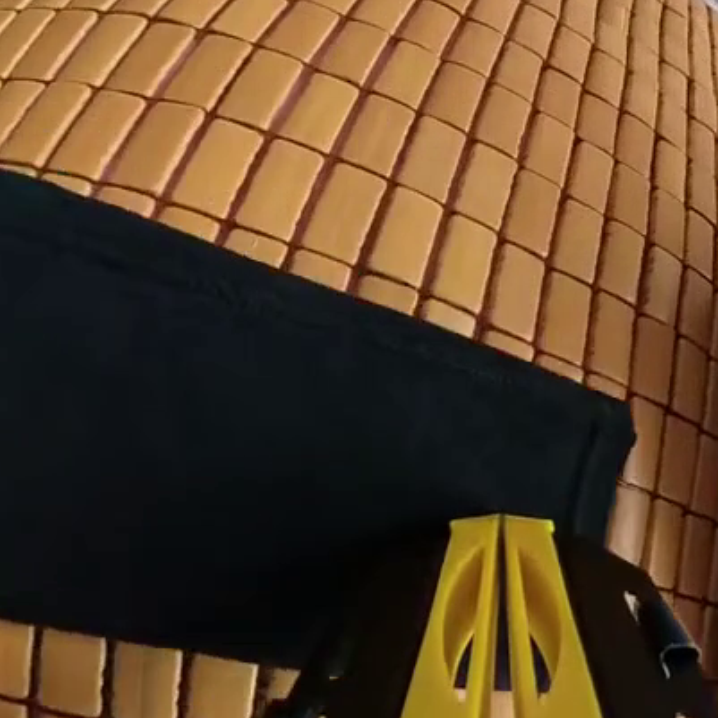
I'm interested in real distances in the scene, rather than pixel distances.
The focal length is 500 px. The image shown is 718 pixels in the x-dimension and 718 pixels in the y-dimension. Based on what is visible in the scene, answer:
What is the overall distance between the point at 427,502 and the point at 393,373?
0.038 m

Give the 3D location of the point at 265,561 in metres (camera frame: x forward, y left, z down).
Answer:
(0.124, 0.026, 0.050)

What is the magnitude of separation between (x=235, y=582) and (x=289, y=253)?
9.2 cm

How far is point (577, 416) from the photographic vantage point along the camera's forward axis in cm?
15.4

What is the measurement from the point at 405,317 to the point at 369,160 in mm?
58

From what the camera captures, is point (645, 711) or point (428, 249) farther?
point (428, 249)

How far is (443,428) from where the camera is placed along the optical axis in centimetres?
14.3

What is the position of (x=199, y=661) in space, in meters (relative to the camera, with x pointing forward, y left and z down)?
(0.114, 0.046, 0.073)

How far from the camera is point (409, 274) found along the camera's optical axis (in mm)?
160

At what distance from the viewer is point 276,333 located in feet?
0.458

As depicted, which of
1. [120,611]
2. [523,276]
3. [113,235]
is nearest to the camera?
[120,611]

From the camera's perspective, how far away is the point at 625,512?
15.2cm

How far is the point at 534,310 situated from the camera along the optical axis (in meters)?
0.166

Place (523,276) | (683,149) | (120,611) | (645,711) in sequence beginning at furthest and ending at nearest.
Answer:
(683,149), (523,276), (120,611), (645,711)

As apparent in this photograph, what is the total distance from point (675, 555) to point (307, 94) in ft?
0.703

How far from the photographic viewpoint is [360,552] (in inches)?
5.10

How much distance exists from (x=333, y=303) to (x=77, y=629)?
108 millimetres

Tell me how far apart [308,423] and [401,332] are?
37 mm

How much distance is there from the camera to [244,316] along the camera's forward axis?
139 mm

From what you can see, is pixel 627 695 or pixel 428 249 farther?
pixel 428 249

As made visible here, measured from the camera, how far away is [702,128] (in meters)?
0.223

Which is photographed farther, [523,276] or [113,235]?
[523,276]

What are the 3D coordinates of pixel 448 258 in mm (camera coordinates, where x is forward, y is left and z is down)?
(164, -27, -33)
